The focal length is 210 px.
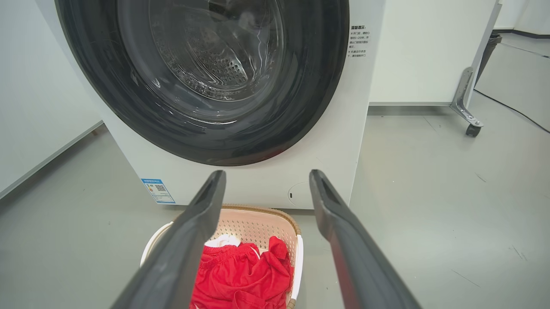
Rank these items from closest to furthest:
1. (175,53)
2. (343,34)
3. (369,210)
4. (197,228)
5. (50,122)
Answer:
(197,228) → (343,34) → (175,53) → (369,210) → (50,122)

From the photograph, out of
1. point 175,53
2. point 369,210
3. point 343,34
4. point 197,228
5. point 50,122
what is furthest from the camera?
point 50,122

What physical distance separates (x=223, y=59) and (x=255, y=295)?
477 mm

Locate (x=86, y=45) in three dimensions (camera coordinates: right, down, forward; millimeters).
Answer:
(-344, -230, 367)

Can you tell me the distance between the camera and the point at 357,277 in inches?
2.45

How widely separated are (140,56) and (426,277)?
77.8 cm

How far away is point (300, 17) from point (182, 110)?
0.301 metres

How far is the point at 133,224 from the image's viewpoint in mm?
699

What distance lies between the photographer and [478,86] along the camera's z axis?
125.1 centimetres

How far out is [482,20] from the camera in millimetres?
767

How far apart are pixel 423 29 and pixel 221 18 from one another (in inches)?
33.72

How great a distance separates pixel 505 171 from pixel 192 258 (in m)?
1.034

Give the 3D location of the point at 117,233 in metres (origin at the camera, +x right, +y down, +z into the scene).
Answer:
(-0.518, 0.201, 0.679)

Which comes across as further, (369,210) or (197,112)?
(369,210)

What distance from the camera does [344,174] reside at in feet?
1.697

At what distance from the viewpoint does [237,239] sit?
53.0cm

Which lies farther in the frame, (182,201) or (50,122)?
(50,122)

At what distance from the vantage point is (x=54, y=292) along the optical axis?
0.537 m

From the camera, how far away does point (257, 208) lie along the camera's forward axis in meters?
0.475

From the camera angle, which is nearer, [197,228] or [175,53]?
[197,228]

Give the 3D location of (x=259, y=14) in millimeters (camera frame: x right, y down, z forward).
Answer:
(-26, -254, 336)

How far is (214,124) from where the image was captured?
1.485 ft

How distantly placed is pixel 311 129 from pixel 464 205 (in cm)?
54.6
